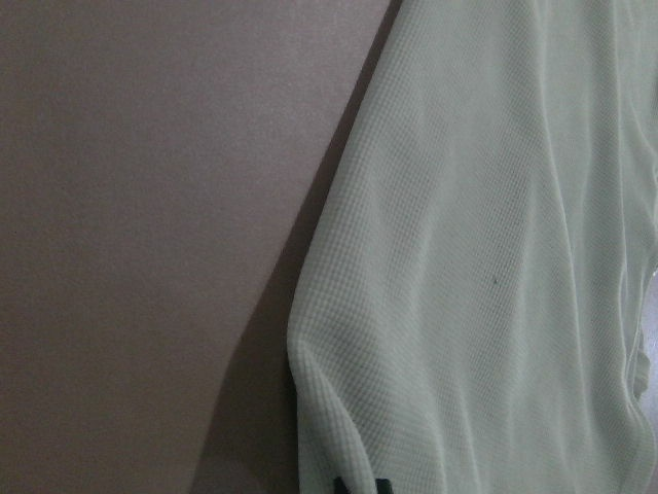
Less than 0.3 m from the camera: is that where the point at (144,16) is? yes
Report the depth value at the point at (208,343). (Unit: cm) The camera is 14.3 cm from the point at (208,343).
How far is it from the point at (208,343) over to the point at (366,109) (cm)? roughly 10.3 cm
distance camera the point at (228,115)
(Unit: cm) The point at (228,115) sits about 14.8 cm away.
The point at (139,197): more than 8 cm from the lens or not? yes
